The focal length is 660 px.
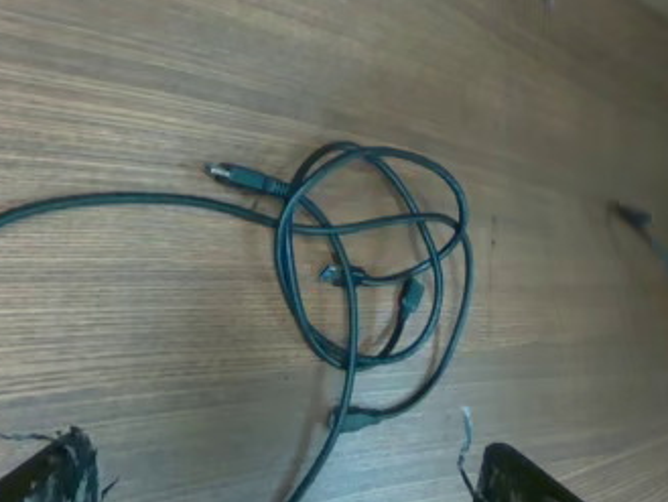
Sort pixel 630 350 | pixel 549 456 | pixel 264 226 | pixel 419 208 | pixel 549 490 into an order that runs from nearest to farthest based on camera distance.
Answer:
pixel 549 490 < pixel 264 226 < pixel 419 208 < pixel 549 456 < pixel 630 350

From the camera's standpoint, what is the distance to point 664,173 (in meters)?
0.809

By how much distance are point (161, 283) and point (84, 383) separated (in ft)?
0.205

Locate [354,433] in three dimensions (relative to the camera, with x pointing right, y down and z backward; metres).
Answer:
(0.012, 0.117, -0.427)

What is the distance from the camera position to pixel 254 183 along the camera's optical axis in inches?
14.87

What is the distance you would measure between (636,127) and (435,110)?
0.366 meters

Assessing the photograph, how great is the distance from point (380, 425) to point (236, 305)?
0.468 ft

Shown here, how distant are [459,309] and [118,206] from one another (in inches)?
11.21

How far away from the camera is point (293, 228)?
1.307ft

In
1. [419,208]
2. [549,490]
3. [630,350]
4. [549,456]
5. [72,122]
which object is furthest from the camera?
[630,350]

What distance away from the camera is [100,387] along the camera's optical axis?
12.29 inches

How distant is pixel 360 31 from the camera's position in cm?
45.5

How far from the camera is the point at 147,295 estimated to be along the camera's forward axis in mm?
332

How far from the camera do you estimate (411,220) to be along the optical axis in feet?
1.560

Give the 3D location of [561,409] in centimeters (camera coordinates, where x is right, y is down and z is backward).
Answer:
(20.3, 14.2, -60.6)

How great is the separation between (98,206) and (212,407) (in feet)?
0.405

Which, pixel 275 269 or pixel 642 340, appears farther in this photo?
pixel 642 340

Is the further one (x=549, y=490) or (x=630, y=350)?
(x=630, y=350)

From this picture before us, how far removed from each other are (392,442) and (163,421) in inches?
7.00

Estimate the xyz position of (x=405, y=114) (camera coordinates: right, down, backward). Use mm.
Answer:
(51, -99, -482)

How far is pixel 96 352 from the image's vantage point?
12.30 inches

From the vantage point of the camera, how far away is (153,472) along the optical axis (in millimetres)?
329

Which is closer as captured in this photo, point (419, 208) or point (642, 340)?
point (419, 208)
